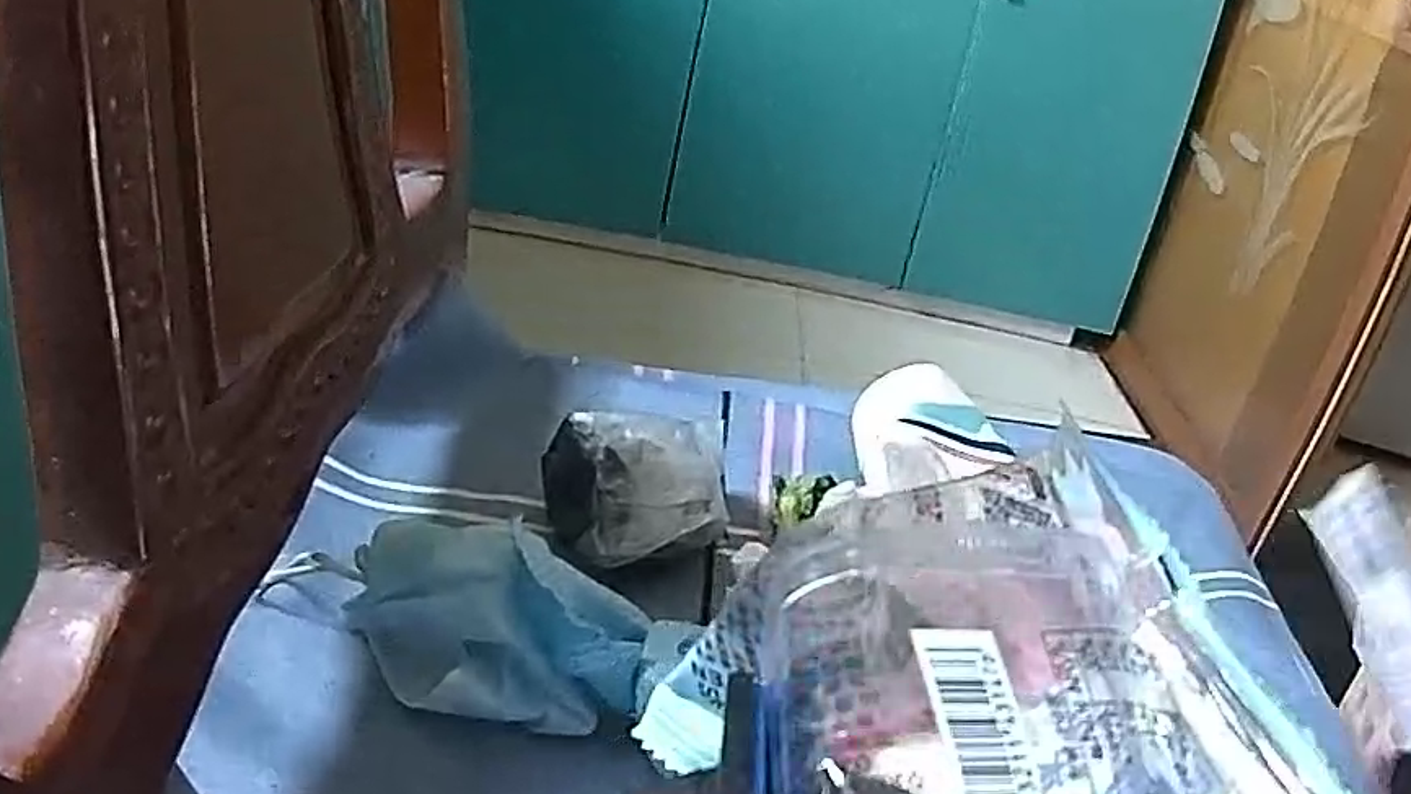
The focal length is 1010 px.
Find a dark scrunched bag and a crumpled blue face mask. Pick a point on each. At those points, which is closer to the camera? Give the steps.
Dark scrunched bag: at (636, 475), depth ≈ 35.1 cm
Crumpled blue face mask: at (481, 630), depth ≈ 27.3 cm
Comparison: 27.3 < 35.1
Answer: crumpled blue face mask
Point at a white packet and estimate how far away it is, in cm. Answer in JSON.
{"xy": [921, 410], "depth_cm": 42.2}
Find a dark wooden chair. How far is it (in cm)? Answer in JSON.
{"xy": [59, 220], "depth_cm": 15.9}
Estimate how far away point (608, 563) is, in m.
0.346
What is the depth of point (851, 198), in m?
1.644
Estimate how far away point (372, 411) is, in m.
0.411
